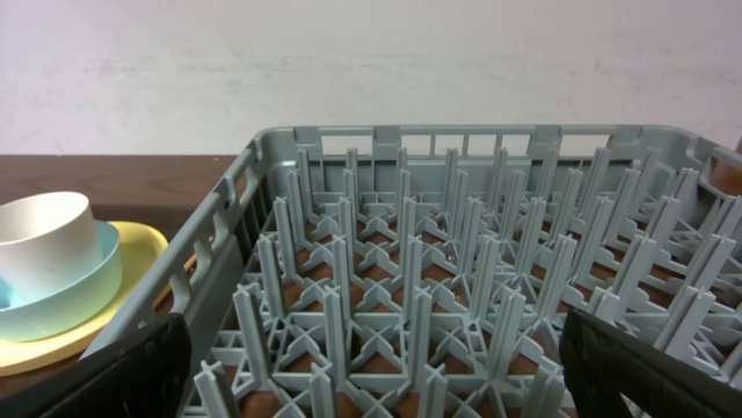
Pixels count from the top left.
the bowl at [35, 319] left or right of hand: left
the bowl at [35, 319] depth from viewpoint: 11 inches
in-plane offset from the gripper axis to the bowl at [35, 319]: 10 inches to the left; 5 inches down
